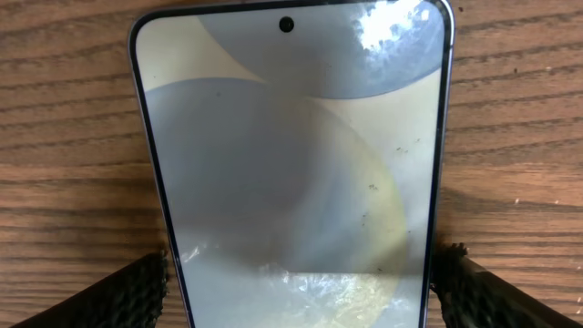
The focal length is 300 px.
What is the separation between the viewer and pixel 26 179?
0.087 meters

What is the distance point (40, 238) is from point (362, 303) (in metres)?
0.104

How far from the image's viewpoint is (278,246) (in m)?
0.088

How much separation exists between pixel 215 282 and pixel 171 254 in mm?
16

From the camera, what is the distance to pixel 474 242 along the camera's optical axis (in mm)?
94

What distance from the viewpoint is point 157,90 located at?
7.4 centimetres

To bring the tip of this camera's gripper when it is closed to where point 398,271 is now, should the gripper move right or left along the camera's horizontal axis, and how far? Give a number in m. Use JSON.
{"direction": "right", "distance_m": 0.033}

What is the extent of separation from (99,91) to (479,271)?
112mm

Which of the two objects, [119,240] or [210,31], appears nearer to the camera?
[210,31]

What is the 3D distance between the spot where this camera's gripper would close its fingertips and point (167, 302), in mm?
45

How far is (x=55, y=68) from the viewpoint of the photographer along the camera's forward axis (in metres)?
0.077

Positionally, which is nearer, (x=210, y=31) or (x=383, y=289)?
(x=210, y=31)

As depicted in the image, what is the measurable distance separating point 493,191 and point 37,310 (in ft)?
0.510

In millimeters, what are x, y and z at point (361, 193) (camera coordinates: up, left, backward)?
(-8, -19, -82)

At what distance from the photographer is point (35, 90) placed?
79 mm

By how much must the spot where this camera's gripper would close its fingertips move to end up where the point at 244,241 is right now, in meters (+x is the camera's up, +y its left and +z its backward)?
(0.011, 0.013, 0.007)

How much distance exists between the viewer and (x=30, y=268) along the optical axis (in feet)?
0.316

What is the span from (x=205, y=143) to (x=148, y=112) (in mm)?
16

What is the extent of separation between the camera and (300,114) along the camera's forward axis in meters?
0.076

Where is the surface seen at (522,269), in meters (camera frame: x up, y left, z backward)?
(-0.035, -0.077, -0.097)

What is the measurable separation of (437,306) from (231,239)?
0.075m

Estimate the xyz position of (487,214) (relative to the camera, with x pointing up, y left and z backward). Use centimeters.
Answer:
(-1.5, -6.1, -9.1)

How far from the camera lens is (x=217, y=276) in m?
0.092
